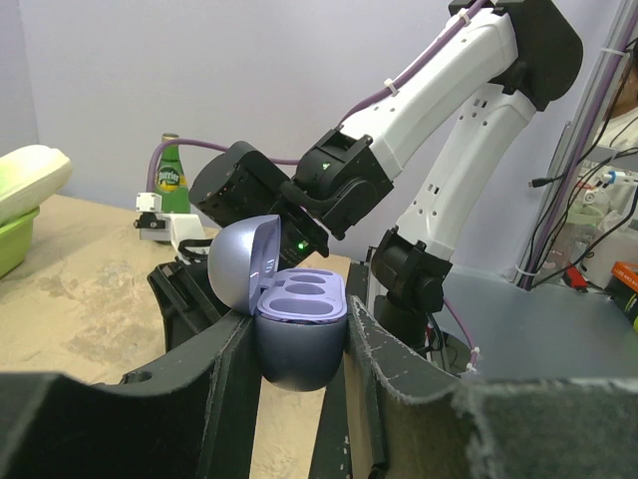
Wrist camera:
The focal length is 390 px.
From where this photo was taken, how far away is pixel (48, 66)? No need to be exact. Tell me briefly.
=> The distance from the camera to pixel (48, 66) is 755 millimetres.
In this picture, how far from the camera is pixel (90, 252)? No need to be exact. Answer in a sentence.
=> The estimated depth of pixel (90, 252) from the camera is 616 millimetres.
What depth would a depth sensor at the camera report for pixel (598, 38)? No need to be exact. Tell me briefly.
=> The range from the camera to pixel (598, 38) is 600 millimetres.
